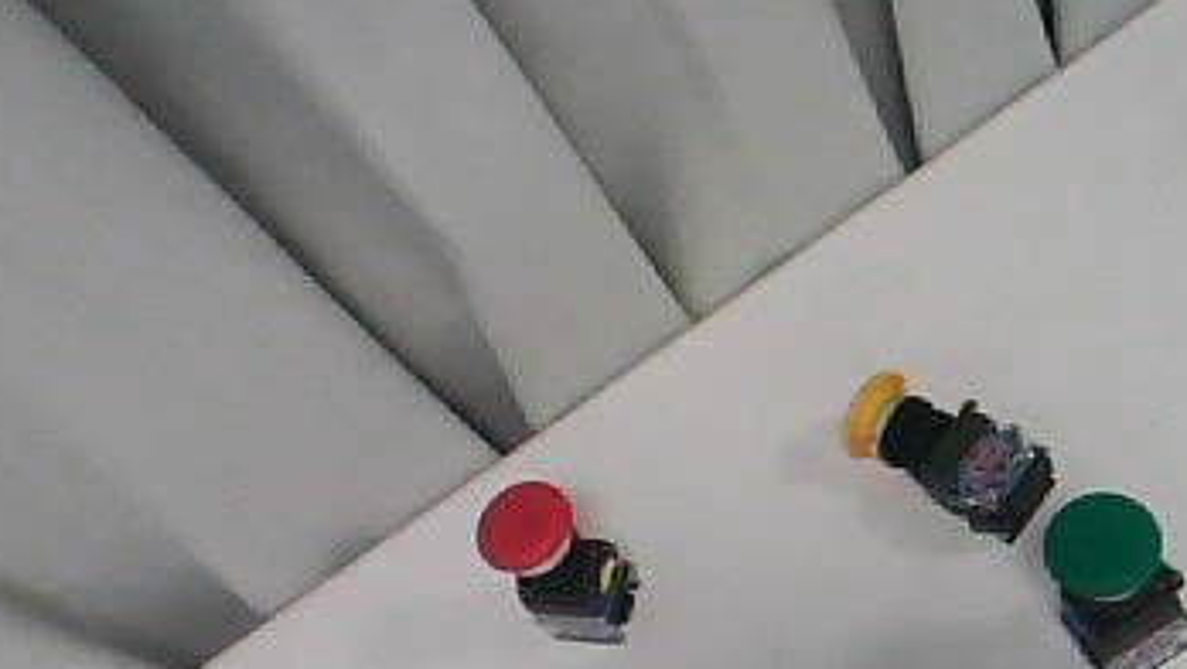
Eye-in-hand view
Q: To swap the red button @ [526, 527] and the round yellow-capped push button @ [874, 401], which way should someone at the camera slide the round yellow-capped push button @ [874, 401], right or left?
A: left
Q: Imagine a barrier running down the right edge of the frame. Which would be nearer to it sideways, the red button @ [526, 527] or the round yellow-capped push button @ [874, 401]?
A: the round yellow-capped push button
